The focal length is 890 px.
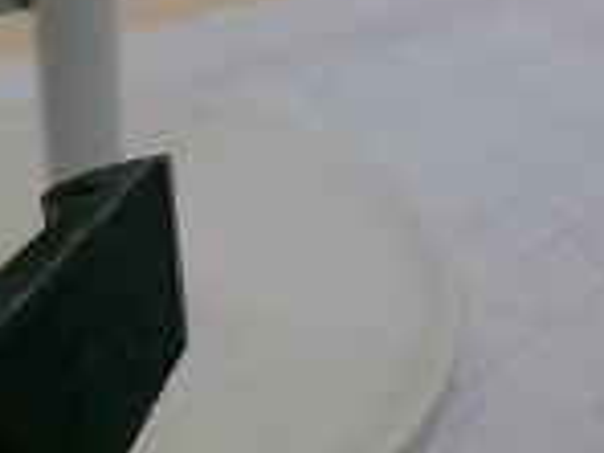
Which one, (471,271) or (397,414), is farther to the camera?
(471,271)

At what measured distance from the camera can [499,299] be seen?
27.1cm

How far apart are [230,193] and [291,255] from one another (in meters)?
0.038

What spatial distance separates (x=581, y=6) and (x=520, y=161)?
0.654ft

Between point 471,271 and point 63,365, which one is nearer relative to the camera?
point 63,365

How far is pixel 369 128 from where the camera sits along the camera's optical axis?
0.359 metres

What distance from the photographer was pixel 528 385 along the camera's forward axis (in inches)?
9.47

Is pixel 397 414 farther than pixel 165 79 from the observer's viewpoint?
No

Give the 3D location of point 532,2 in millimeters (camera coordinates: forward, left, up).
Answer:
(496, -134, 131)

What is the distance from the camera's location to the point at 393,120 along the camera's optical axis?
0.364 metres

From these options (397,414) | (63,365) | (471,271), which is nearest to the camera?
(63,365)

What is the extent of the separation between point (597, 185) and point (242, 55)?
0.175 m

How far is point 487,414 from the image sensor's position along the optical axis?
0.762 feet

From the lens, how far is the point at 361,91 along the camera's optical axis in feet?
1.267

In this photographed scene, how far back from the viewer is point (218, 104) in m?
0.370

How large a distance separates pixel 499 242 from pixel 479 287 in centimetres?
2.6

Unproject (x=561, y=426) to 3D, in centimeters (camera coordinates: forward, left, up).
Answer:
(22.9, -6.8, -5.2)

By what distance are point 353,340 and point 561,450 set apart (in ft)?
0.200

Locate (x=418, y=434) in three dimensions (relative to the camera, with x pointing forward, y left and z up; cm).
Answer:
(21.6, -2.9, -5.0)

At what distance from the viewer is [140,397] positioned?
3.92 inches

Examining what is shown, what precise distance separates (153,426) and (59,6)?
0.099 m

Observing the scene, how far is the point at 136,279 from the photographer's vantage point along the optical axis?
9.8cm

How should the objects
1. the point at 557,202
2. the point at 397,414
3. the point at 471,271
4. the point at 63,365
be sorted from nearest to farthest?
1. the point at 63,365
2. the point at 397,414
3. the point at 471,271
4. the point at 557,202
